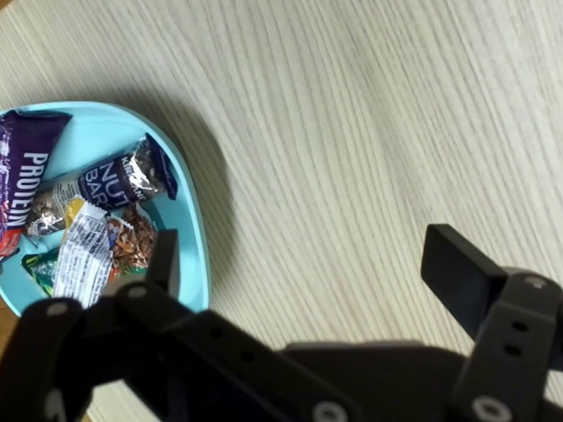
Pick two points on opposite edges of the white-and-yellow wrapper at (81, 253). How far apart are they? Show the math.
True span ~ 3.5 cm
Opposite edges: (63, 244), (112, 269)
Span in pixels = sqrt((112 - 63)**2 + (269 - 244)**2) = 55 px
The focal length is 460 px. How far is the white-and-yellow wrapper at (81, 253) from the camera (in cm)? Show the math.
Distance from the camera = focal length * true span / span in pixels = 460 * 3.5 / 55 = 29.3 cm
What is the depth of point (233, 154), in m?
0.28
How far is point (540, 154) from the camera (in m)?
0.23
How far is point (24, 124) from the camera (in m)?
0.29
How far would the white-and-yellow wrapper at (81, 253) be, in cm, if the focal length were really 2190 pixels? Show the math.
Distance from the camera = focal length * true span / span in pixels = 2190 * 3.5 / 55 = 139.4 cm
